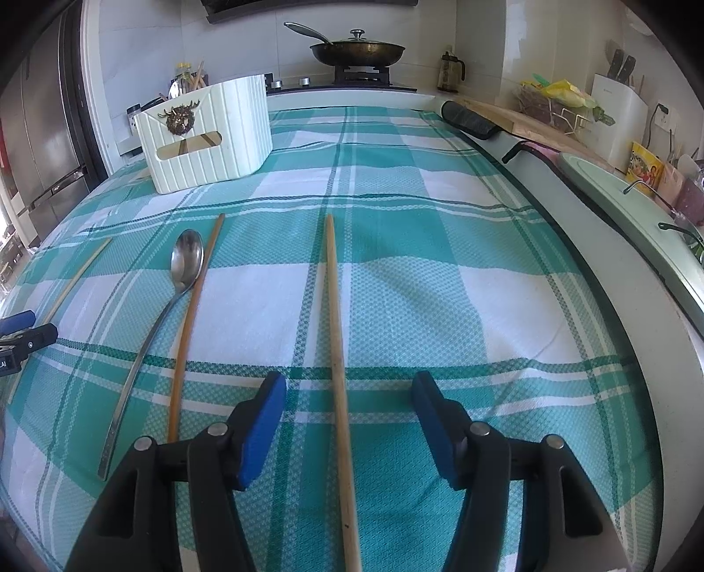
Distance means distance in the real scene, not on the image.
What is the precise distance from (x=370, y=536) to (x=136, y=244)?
30.2 cm

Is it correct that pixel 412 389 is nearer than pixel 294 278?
Yes

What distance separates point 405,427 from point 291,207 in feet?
0.660

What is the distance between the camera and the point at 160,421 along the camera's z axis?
0.348 feet

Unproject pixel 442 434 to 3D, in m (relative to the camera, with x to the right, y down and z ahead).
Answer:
(0.030, 0.041, 0.075)

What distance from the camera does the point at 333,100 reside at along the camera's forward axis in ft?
1.808

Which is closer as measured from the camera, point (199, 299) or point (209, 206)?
point (199, 299)

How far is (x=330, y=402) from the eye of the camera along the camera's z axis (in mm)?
118

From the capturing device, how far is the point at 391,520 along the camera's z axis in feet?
0.267

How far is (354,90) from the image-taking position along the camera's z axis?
0.529 metres

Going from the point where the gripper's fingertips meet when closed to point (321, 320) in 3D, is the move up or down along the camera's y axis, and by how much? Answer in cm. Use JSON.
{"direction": "up", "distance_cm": 2.8}

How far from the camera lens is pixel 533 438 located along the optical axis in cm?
9.5

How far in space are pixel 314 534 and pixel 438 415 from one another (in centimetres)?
6.9

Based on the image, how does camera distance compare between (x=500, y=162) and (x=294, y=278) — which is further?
(x=500, y=162)

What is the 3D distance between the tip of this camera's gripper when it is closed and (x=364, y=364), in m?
0.010

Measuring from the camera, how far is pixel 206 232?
8.30 inches

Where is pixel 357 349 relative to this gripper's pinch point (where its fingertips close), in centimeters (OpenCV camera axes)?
(0.4, -1.4, 0.7)

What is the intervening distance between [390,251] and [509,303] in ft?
0.291

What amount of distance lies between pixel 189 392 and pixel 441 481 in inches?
5.04

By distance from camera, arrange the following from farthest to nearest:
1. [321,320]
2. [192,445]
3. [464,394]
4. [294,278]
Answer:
[294,278] → [321,320] → [464,394] → [192,445]

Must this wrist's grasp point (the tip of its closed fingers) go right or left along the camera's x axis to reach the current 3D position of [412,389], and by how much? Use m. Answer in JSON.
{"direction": "right", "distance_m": 0.027}

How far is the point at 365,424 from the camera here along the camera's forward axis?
11.1cm

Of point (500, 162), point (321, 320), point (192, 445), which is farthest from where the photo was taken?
point (500, 162)

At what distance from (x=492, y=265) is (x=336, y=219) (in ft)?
0.415

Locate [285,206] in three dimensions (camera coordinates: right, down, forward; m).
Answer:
(-0.056, -0.089, 0.230)

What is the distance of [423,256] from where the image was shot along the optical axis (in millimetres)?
179

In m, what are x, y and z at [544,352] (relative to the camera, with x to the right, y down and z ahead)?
(0.115, 0.028, 0.126)
